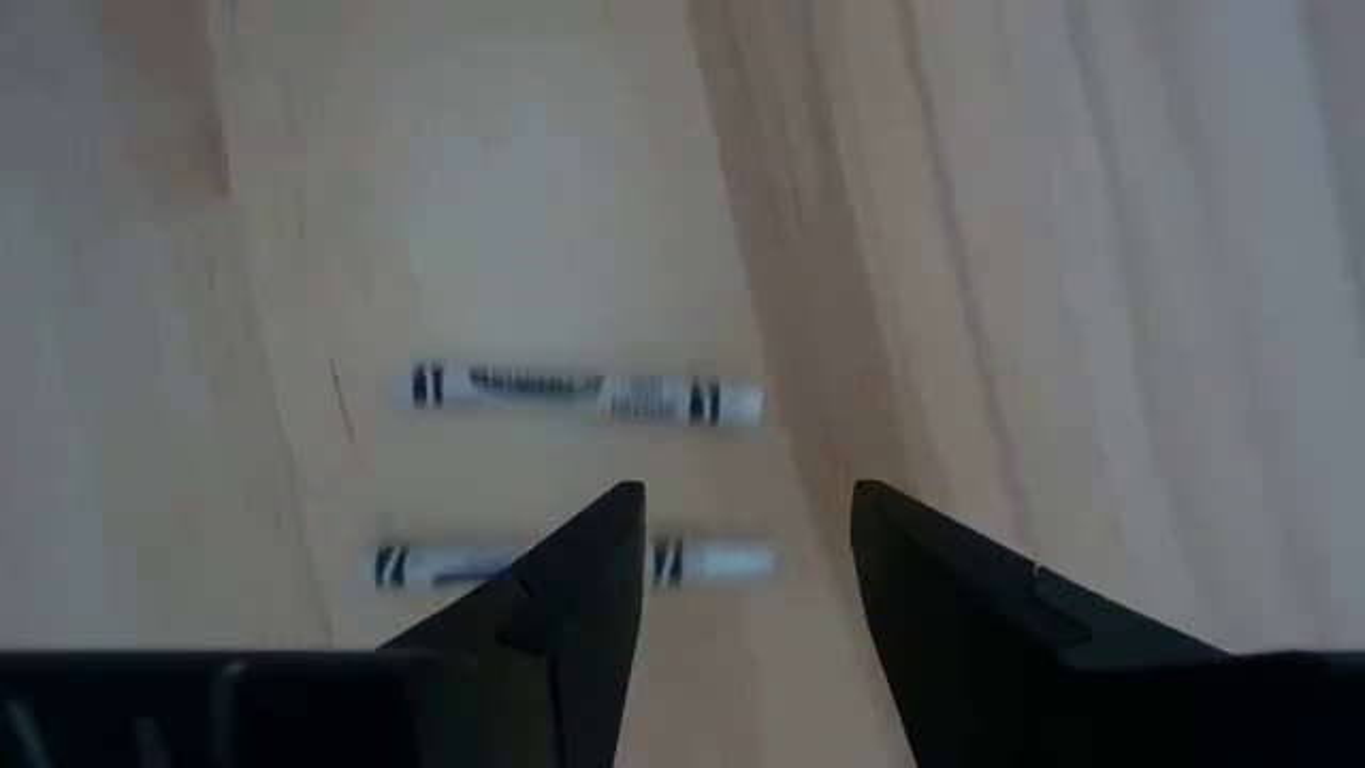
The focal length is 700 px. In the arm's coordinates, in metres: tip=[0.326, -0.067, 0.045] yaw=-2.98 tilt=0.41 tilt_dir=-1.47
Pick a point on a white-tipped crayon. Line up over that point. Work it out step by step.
White-tipped crayon: pixel (636, 397)
Where the gripper would land: (730, 479)
Gap right in the image ≈ -0.021 m
Gap up in the image ≈ 0.018 m
Image right, in the arm's axes = (cos(yaw), sin(yaw)) = (cos(-2.98), sin(-2.98)) = (-0.987, -0.161)
Image up, in the arm's axes = (-sin(yaw), cos(yaw)) = (0.161, -0.987)
Move = gap right × image right + gap up × image up = -0.021 × (-0.987, -0.161) + 0.018 × (0.161, -0.987) = (0.024, -0.014) m
Target = tip + move = (0.326, -0.067) + (0.024, -0.014) = (0.350, -0.081) m
Length of the move = √(0.024² + (-0.014)²) = 0.028 m
Lined up already (within 0.02 m)? 0.028 ≥ 0.02, so no
